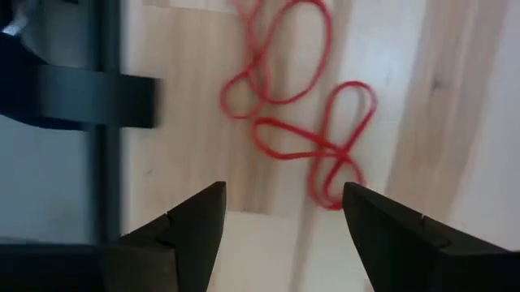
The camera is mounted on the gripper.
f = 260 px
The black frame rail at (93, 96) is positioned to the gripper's left.
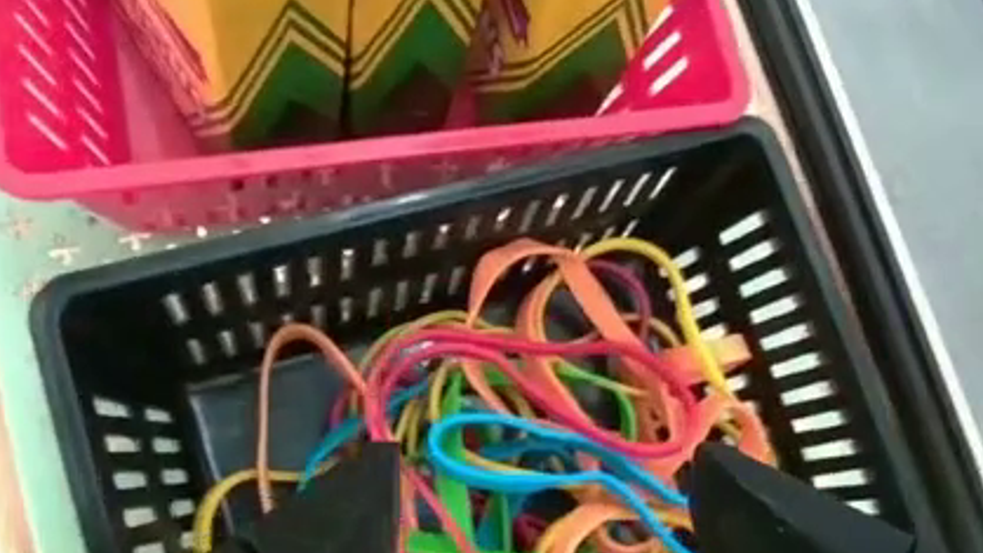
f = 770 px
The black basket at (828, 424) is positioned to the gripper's right.
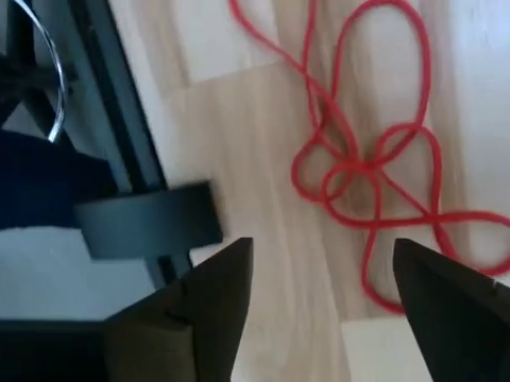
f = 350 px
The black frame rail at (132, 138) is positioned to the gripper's left.
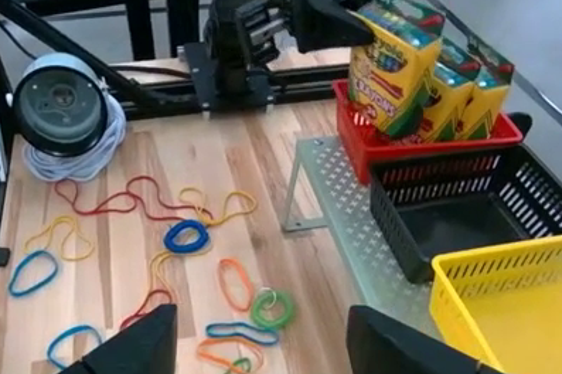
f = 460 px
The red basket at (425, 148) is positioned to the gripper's right.
